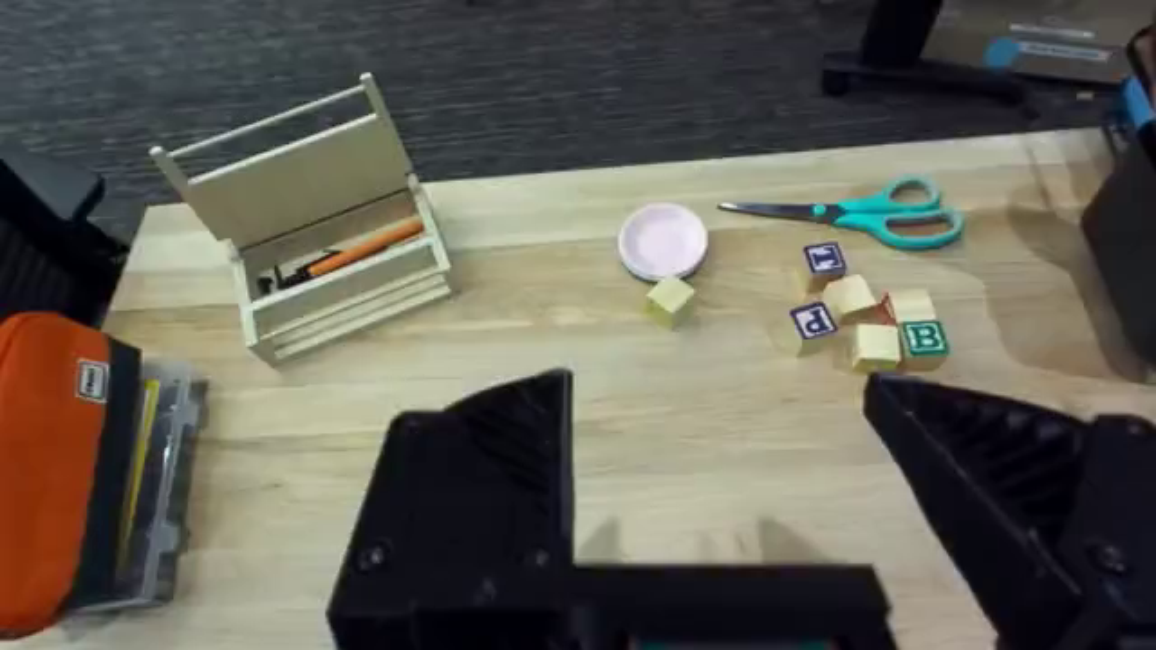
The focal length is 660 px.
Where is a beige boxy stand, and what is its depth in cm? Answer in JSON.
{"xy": [322, 190], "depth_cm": 60.3}
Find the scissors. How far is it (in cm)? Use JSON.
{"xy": [873, 213], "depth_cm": 59.6}
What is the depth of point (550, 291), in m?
0.609
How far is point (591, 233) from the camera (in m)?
0.636
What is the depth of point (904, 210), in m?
0.594
